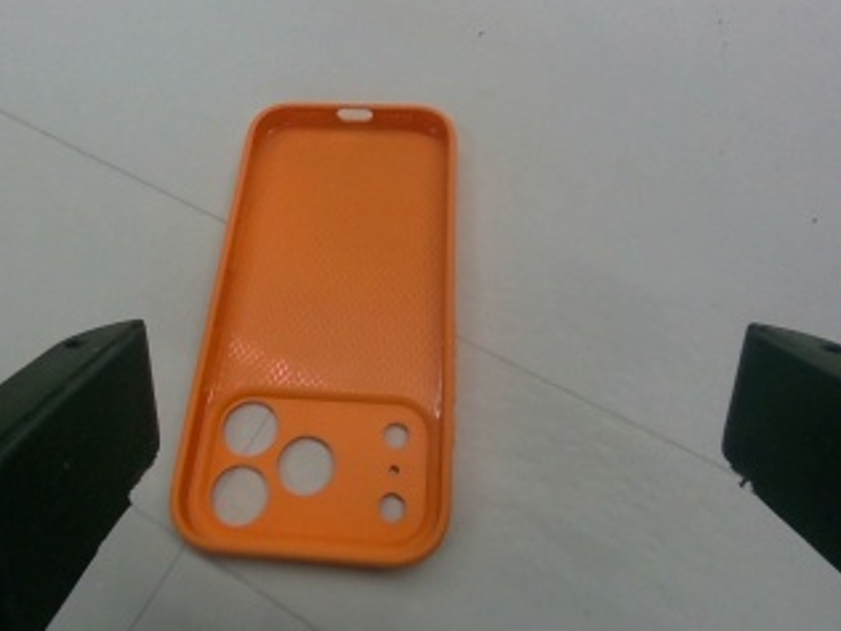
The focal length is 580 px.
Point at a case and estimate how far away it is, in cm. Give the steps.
Position in the image: (336, 323)
Endpoints: (206, 328), (454, 338)
Size in pixels = sqrt((454 - 206)**2 + (338 - 328)**2) = 248 px
Actual size ~ 7.8 cm
Depth = focal length * actual size / size in pixels = 580 * 7.8 / 248 = 18.2 cm
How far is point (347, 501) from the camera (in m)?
0.164
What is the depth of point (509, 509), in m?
0.163
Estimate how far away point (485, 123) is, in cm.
21.7
